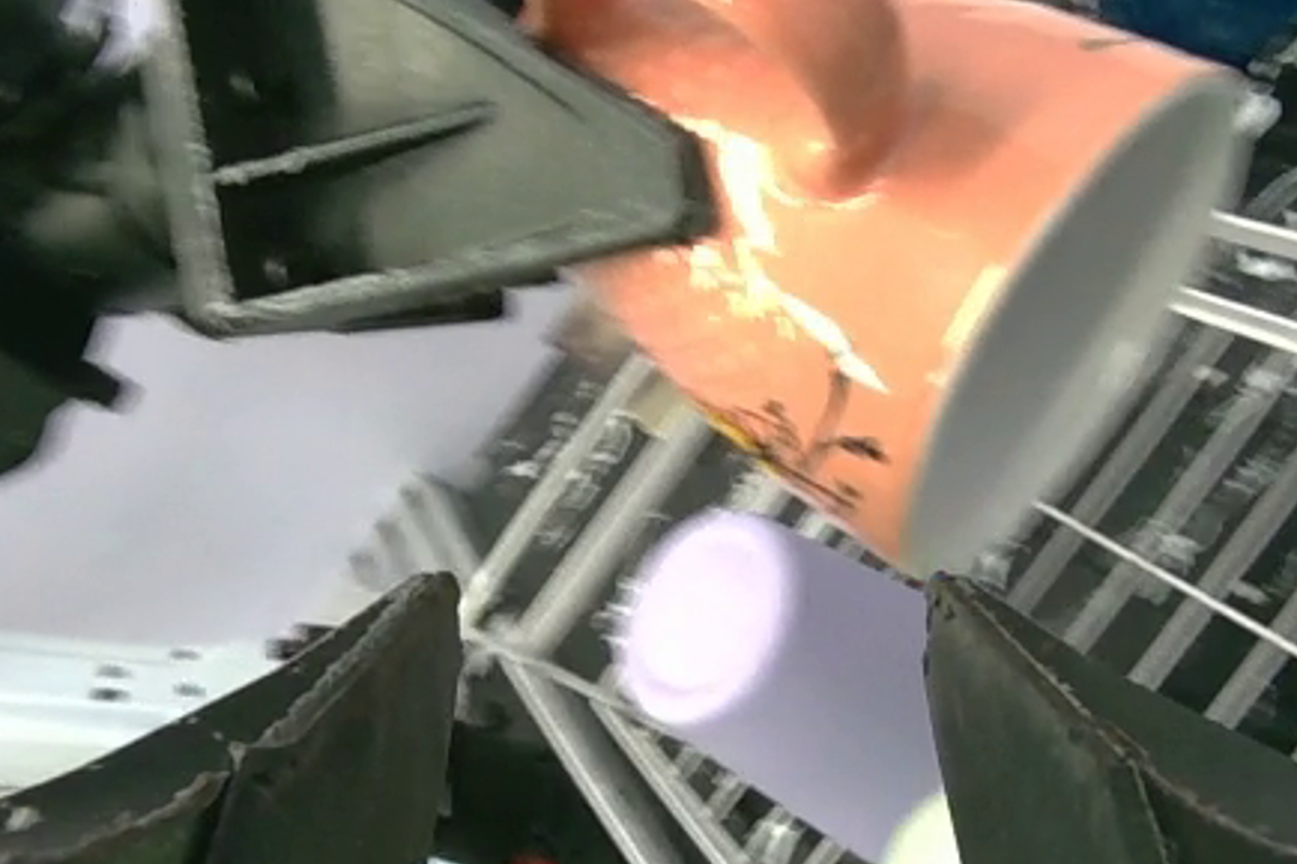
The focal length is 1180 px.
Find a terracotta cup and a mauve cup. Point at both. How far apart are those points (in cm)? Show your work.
Terracotta cup: pixel (972, 180), depth ≈ 13.7 cm
Mauve cup: pixel (766, 647), depth ≈ 28.7 cm
Gap across the image ≈ 8.1 cm
Depth gap = 28.7 - 13.7 = 15.0 cm
Straight-line distance = √(gap across the image² + depth gap²) = √(8.1² + 15.0²) = 17.0 cm
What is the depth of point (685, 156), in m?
0.155
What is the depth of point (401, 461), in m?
0.798
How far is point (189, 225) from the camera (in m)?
0.184
